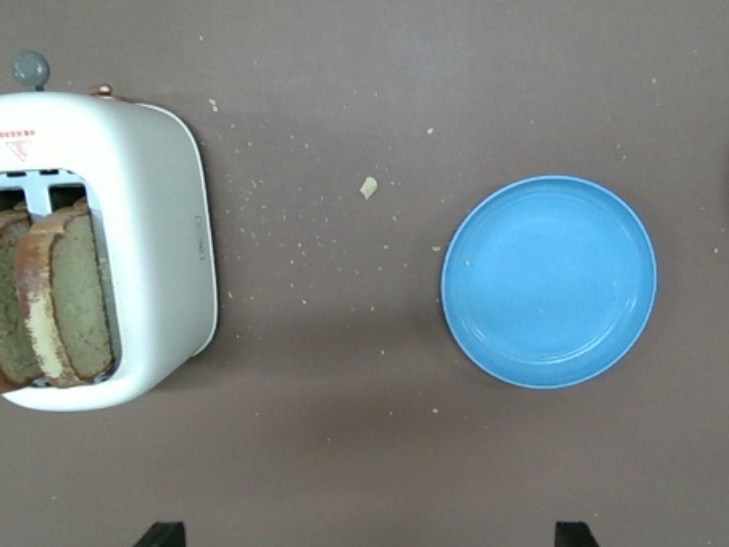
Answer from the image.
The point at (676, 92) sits 0.55 metres from the camera.
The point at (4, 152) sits 0.43 metres from the camera.
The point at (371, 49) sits 0.56 metres from the camera.
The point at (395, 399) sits 0.61 metres from the camera.
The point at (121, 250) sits 0.44 metres from the camera.
